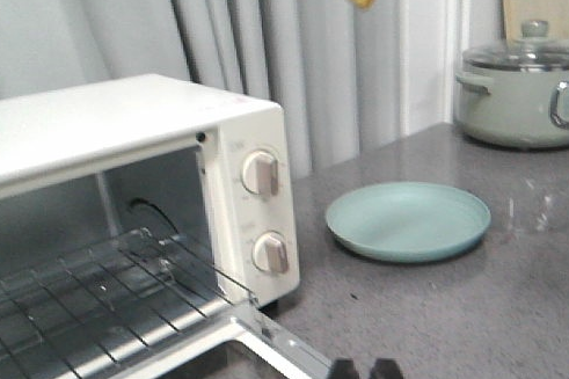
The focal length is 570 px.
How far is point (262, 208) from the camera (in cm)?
47.1
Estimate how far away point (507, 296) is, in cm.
56.6
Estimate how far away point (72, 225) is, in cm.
55.7
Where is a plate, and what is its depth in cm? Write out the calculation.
Location: (405, 220)
Opposite edges: (327, 222), (489, 222)
Size in pixels = 489 - 327 = 162 px
Real size: about 19.4 cm
Depth = focal length * real size / size in pixels = 570 * 19.4 / 162 = 68.3 cm
